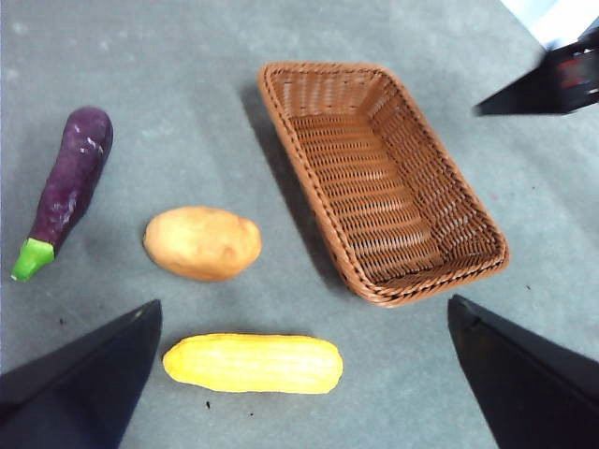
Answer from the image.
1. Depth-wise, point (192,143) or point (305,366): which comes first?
point (305,366)
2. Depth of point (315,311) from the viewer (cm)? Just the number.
39.6
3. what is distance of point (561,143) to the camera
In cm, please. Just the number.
72.3
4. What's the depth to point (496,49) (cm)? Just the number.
83.4
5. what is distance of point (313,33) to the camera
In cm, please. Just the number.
63.9
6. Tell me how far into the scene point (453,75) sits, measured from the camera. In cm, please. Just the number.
71.7
